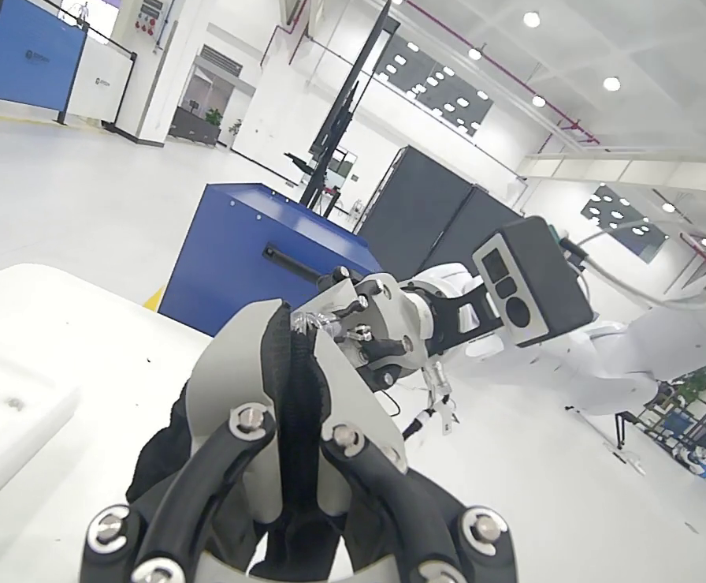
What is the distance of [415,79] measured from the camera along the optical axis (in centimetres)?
708.9

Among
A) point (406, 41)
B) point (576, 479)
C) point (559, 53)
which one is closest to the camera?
point (576, 479)

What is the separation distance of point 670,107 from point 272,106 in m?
5.936

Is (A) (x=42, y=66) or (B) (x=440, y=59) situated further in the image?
(B) (x=440, y=59)

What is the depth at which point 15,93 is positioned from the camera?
134.35 inches

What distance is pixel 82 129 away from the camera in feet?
15.201

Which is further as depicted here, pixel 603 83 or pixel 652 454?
pixel 603 83

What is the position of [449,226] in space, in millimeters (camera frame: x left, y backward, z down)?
(-993, -4182, -661)

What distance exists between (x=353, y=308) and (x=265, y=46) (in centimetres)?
796.5

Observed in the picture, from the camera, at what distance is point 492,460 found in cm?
236.1

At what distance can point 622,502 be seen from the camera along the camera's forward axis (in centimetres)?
291.2

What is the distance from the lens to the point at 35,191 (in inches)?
87.26

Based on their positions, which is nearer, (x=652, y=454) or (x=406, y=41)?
(x=652, y=454)

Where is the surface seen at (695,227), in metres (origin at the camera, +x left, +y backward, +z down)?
(-5.430, -6.497, -1.011)

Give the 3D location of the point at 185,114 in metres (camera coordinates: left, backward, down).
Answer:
(3.006, -6.789, -3.194)

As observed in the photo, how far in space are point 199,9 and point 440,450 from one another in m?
6.057

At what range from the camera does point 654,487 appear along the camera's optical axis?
374.4 cm

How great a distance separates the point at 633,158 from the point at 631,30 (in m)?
2.298

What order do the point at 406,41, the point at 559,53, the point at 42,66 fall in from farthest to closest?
1. the point at 406,41
2. the point at 559,53
3. the point at 42,66

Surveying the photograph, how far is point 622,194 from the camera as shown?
709.1 cm

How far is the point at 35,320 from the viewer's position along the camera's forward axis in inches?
16.03

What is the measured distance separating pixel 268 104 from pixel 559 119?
5.128 meters

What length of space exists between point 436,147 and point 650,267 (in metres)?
4.214
